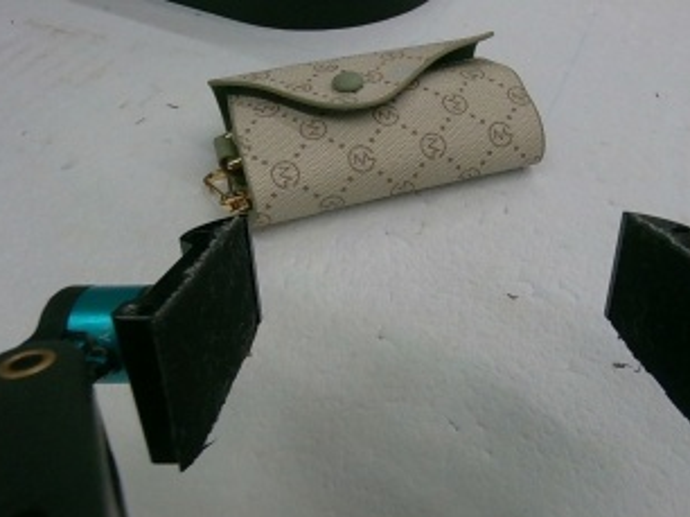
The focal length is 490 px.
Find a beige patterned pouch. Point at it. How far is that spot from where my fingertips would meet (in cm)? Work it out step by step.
Where the fingertips would meet: at (432, 299), depth ≈ 11.2 cm
Beige patterned pouch: at (377, 136), depth ≈ 15.6 cm
Forward = object depth − fingertip depth = 15.6 − 11.2 = 4.4 cm
Right of the fingertips ≈ -1.4 cm
Down from the fingertips ≈ -4.9 cm
Distance = √(forward² + right² + down²) = √(4.4² + (-1.4)² + (-4.9)²) = 6.7 cm
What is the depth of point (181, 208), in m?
0.167
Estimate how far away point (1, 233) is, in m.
0.161
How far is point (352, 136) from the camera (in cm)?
15.4
